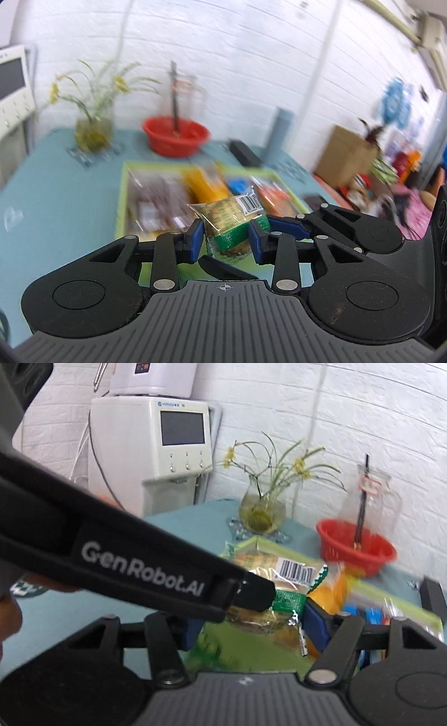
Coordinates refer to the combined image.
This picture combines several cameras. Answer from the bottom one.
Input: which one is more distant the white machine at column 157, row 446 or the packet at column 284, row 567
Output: white machine
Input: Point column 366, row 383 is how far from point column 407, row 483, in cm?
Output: 26
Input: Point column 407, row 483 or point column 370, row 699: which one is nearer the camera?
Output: point column 370, row 699
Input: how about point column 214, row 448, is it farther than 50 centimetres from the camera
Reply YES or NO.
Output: YES.
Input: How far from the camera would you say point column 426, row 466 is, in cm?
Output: 43
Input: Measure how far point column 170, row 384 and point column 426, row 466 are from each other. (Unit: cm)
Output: 69
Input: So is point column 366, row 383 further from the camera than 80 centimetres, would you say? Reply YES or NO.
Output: NO.
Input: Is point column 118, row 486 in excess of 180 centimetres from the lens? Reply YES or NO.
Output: NO.
